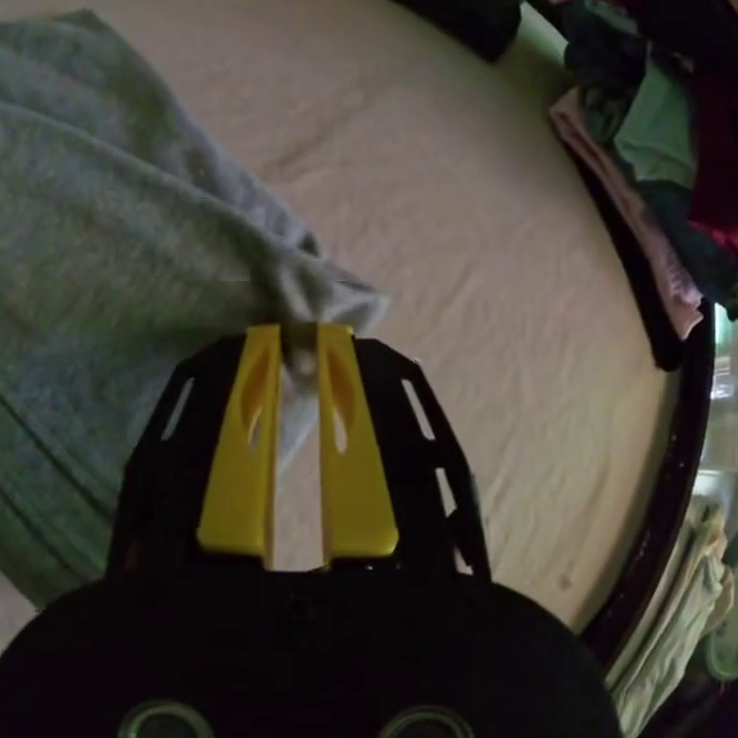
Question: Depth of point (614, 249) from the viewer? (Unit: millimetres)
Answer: 433mm

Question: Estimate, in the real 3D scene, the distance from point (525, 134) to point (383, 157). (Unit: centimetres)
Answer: 23.4cm

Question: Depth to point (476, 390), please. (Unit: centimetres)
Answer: 31.0cm

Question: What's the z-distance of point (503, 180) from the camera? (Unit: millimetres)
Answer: 353mm

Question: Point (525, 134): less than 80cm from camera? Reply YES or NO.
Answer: YES

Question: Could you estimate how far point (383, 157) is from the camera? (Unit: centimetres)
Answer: 29.4cm

